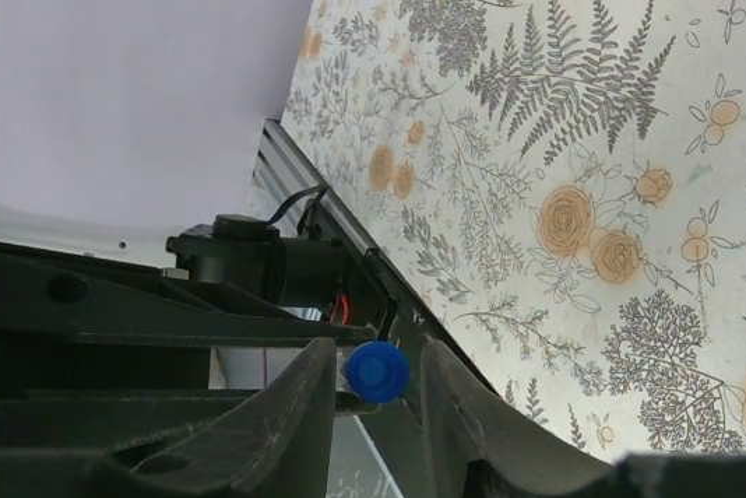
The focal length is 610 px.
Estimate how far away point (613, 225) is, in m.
0.310
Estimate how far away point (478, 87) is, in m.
0.410
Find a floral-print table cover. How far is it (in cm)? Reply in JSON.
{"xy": [636, 139], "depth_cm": 30.2}
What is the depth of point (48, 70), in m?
0.639
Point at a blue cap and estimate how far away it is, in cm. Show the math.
Pixel: (377, 365)
Edge pixels: (355, 349), (399, 393)
Span in the image = √((399 - 355)² + (393 - 349)²) = 62 px
Physical span ≈ 1.3 cm
Depth = focal length × physical span / span in the image = 610 × 1.3 / 62 = 12.8 cm
